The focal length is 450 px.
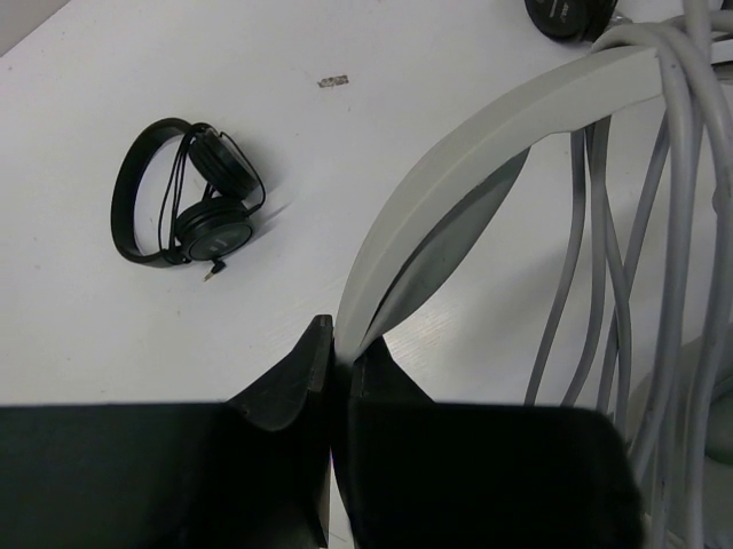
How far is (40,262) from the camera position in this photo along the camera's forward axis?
1.648 ft

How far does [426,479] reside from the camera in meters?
0.03

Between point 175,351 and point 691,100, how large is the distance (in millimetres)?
453

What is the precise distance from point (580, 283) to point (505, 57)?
213mm

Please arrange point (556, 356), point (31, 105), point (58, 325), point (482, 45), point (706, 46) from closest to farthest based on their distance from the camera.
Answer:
1. point (706, 46)
2. point (556, 356)
3. point (482, 45)
4. point (58, 325)
5. point (31, 105)

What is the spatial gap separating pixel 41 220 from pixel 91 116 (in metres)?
0.13

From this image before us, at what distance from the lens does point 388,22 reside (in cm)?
43.8

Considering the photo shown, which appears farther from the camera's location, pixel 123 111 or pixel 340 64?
pixel 123 111

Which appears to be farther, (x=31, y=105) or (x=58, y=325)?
(x=31, y=105)

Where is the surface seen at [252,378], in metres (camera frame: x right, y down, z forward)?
(-0.107, 0.094, 0.423)

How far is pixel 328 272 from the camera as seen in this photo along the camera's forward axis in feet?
1.37

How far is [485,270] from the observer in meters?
0.39

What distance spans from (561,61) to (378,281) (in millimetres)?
388

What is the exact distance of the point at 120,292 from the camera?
0.47m

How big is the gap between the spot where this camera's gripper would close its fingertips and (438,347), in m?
0.25

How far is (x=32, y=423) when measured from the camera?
0.03 meters

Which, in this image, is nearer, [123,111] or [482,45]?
[482,45]

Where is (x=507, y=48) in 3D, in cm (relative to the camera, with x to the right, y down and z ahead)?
(12.8, -20.9, 40.5)

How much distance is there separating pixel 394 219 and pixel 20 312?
1.854 ft

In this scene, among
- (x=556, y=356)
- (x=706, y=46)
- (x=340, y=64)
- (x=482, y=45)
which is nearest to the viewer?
(x=706, y=46)

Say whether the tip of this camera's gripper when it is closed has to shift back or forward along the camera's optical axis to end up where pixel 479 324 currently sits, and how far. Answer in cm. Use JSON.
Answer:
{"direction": "forward", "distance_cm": 23.1}

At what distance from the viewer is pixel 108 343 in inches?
18.36

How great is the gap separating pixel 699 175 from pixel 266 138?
1.258 feet

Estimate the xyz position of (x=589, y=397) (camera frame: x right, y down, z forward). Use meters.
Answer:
(0.176, 0.094, 0.353)

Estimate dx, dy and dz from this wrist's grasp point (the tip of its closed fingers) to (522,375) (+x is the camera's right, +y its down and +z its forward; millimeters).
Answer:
(134, 63, 217)

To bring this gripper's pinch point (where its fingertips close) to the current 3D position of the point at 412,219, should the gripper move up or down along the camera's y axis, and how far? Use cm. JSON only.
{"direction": "up", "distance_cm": 2.9}

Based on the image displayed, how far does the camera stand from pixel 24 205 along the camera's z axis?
51.9 centimetres
